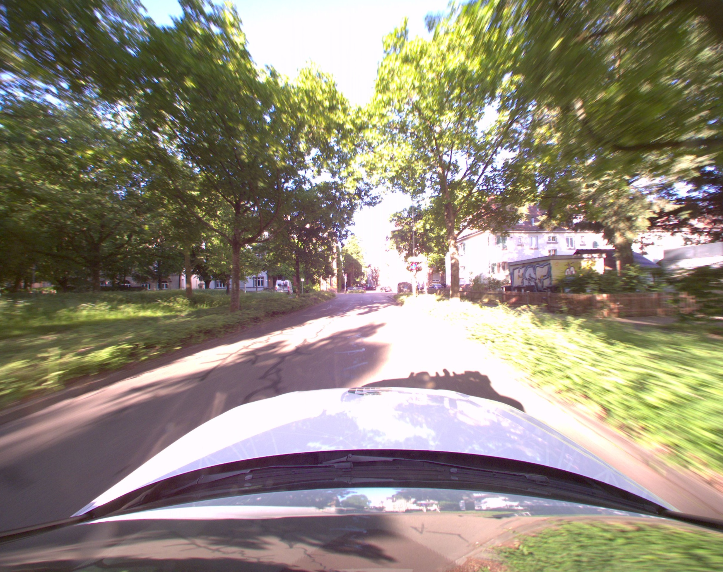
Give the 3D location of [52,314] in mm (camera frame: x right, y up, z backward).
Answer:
(-12549, -1168, -10801)

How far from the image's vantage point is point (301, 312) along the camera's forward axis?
57.9 feet

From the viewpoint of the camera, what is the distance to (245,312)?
36.2 feet

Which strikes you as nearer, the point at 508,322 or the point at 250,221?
the point at 508,322

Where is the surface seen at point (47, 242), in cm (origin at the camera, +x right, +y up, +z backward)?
(-2278, 299, -1933)

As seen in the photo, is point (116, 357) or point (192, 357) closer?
point (116, 357)

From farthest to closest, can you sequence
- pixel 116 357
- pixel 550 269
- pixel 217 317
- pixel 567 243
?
pixel 567 243 → pixel 550 269 → pixel 217 317 → pixel 116 357

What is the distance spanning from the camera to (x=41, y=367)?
14.0ft

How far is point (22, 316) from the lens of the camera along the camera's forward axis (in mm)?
9468

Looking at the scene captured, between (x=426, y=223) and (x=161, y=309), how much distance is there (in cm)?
1417

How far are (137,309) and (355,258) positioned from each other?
66.8m

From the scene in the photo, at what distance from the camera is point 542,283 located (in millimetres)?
16709

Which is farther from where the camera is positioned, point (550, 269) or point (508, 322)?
point (550, 269)

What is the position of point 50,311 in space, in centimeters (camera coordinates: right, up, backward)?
(-1306, -111, -1118)

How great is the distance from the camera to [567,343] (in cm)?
424

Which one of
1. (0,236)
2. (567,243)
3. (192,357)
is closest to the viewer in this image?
(192,357)

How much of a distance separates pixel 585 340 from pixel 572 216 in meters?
17.3

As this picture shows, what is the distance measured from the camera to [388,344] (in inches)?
276

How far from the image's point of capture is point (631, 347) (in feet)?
11.5

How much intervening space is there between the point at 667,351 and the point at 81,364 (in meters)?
8.63

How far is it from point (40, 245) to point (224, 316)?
55.2ft

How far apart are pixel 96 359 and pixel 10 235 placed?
2071 cm

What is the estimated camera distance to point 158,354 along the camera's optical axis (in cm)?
609
